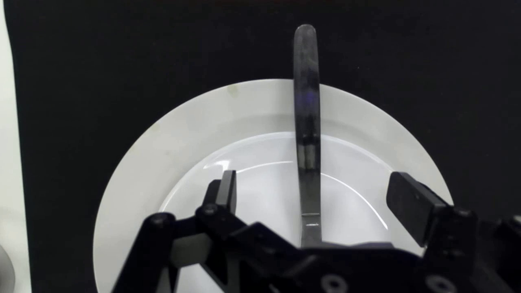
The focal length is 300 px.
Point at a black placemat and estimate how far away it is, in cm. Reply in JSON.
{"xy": [116, 58], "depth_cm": 19.6}
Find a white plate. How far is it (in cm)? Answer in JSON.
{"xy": [225, 131], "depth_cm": 18.6}
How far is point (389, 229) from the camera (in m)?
0.198
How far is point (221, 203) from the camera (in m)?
0.123
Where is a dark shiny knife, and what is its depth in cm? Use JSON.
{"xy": [306, 81], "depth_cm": 16.3}
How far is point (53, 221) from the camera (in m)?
0.218
